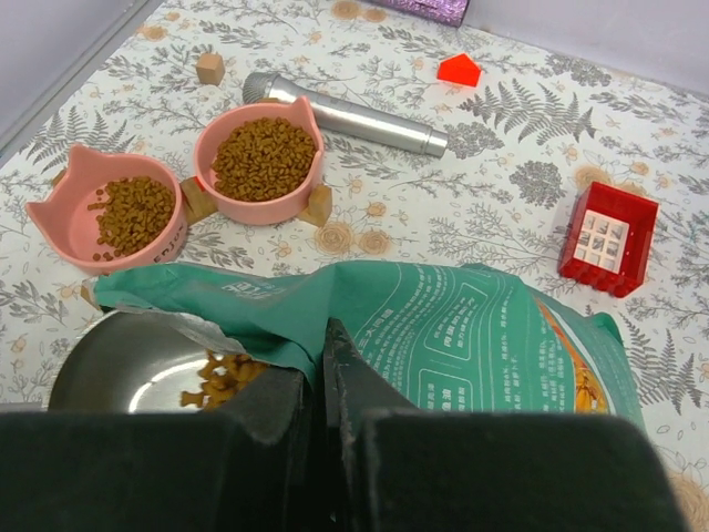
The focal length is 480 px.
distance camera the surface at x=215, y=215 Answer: Estimated at 49.3 centimetres.
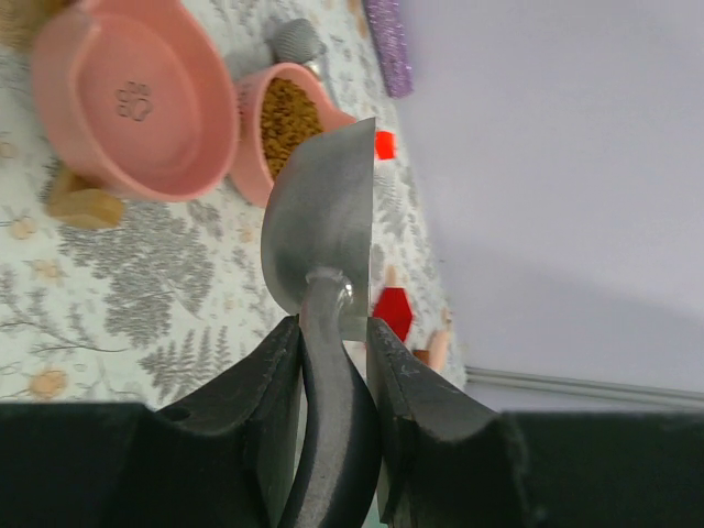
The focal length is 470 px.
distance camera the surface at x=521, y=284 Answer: Estimated at 92.3 centimetres.
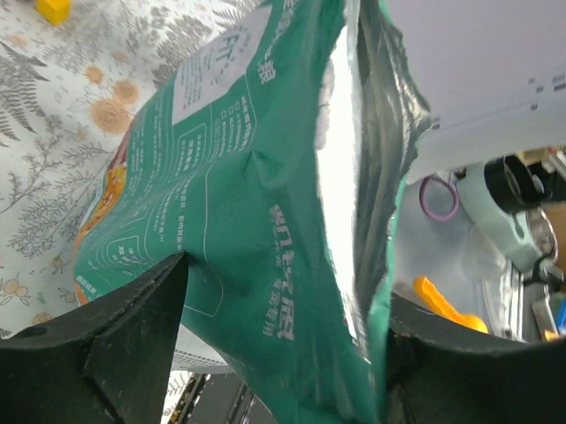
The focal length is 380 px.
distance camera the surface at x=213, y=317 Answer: Estimated at 13.6 centimetres.
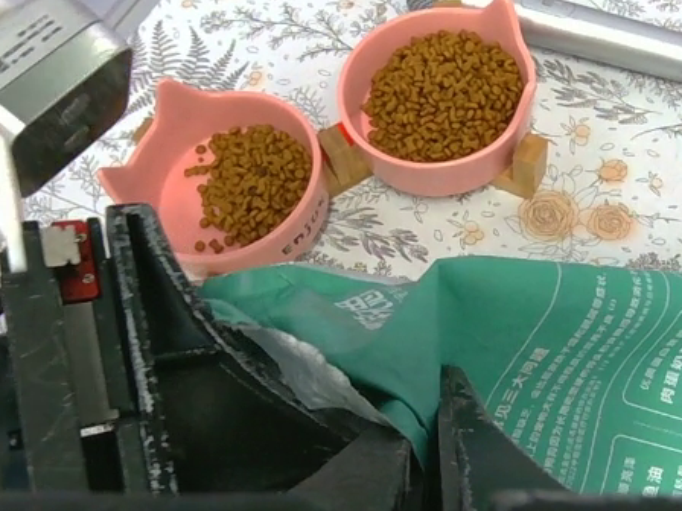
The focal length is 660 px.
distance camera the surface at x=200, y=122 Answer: Estimated at 47.3 centimetres.
